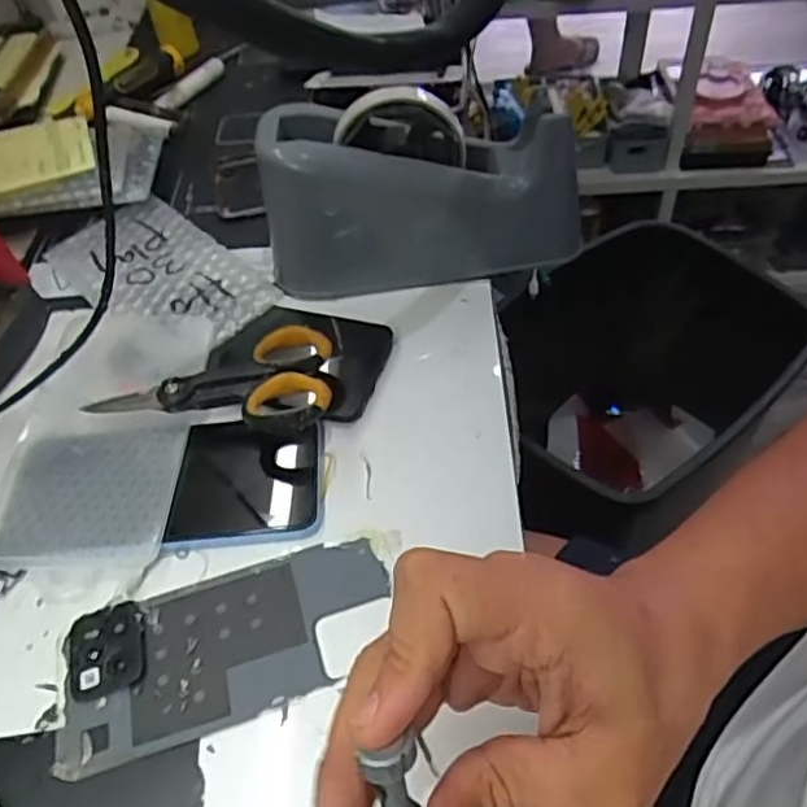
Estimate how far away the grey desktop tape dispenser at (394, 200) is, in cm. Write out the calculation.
Edges: (263, 202), (578, 182)
True size ~ 20.2 cm
Apparent size = sqrt((578 - 263)**2 + (202 - 182)**2) = 316 px
Focal length ~ 730 px
Distance = focal length * true size / apparent size = 730 * 20.2 / 316 = 46.7 cm
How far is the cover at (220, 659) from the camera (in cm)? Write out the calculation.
Edges: (64, 706), (389, 592)
True size ~ 16.2 cm
Apparent size = sqrt((389 - 64)**2 + (706 - 592)**2) = 344 px
Distance = focal length * true size / apparent size = 730 * 16.2 / 344 = 34.4 cm
